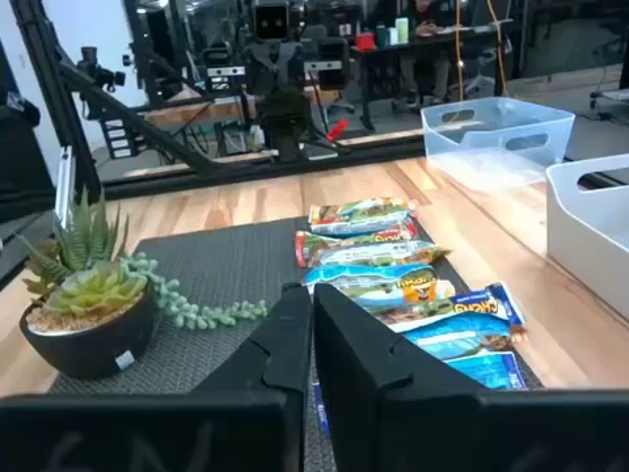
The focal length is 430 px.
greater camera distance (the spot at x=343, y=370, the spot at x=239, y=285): The spot at x=239, y=285.
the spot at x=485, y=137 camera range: 0.557 meters.
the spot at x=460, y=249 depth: 0.457 meters.
